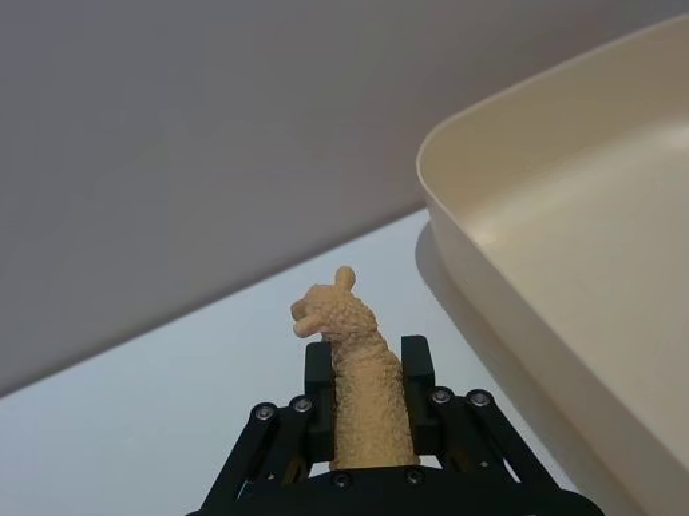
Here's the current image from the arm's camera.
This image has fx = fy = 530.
In this image, the depth of the toy near (x=361, y=392) is roughly 6.3 inches.
Of the pair the spot at pixel (x=642, y=171) and the spot at pixel (x=248, y=47), the one farther out is the spot at pixel (x=642, y=171).
Judging by eye, the spot at pixel (x=434, y=43) is 11.9 inches from the camera.
The spot at pixel (x=657, y=301) has a depth from the camera of 10.9 inches.
